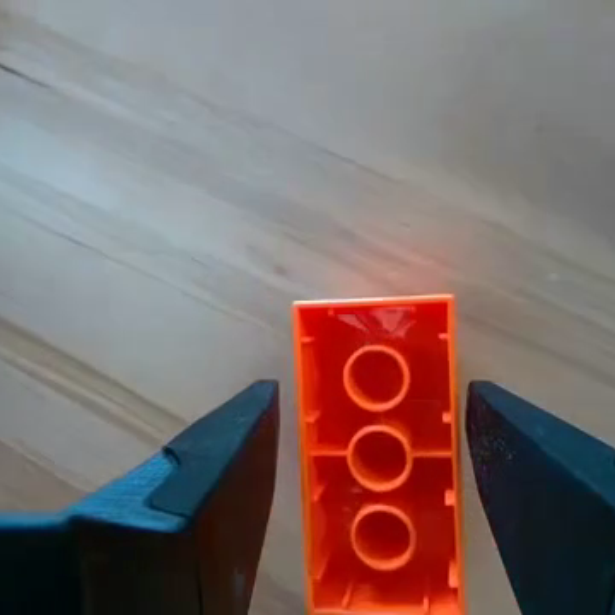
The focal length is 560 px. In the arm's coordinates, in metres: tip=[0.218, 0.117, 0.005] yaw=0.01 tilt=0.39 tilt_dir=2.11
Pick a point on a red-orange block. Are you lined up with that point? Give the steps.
Red-orange block: pixel (376, 453)
Going straight down, the gripper lands at: (384, 406)
Gap right in the picture ≈ -0.002 m
Gap up in the picture ≈ -0.011 m
Picture right, in the arm's axes = (cos(yaw), sin(yaw)) = (cos(0.01), sin(0.01)) = (1.000, 0.010)
Picture up, in the arm's axes = (-sin(yaw), cos(yaw)) = (-0.010, 1.000)
Move = gap right × picture right + gap up × picture up = -0.002 × (1.000, 0.010) + (-0.011) × (-0.010, 1.000) = (-0.002, -0.011) m
New position = tip + move = (0.218, 0.117) + (-0.002, -0.011) = (0.216, 0.106) m
Length of the move = √((-0.002)² + (-0.011)²) = 0.011 m
Lined up (within 0.02 m)? 0.011 < 0.02, so yes
